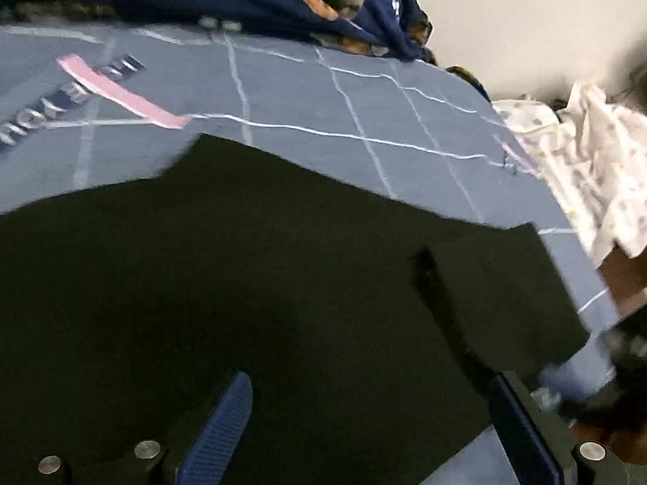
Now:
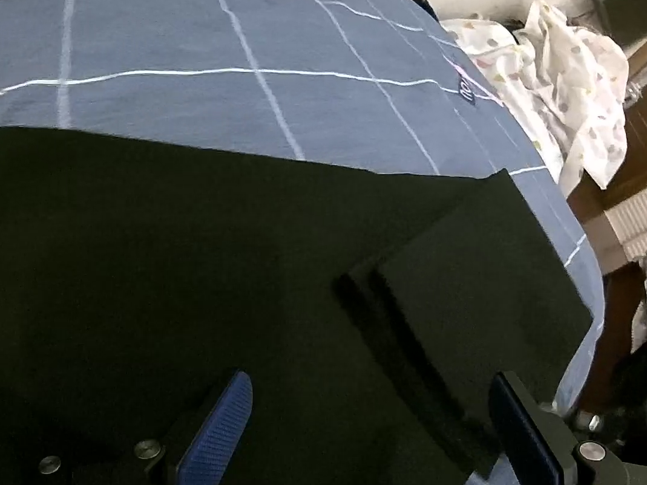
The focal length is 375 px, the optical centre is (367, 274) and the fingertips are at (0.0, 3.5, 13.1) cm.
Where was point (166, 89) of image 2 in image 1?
[309, 142]
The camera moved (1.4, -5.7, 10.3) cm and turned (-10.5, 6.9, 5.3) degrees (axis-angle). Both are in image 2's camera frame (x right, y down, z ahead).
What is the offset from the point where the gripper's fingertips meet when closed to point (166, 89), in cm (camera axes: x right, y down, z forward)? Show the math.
In image 1: (309, 142)
Lens distortion: too large to triangulate
Estimated depth: about 16.2 cm
Right of the camera: about -10.8 cm
Down from the camera: about -9.9 cm
Offset = (right, down, depth) - fingertips = (-10.8, -9.9, 16.2) - (0.0, 3.5, 13.1) = (-10.8, -13.4, 3.1) cm
Between the fingers? no
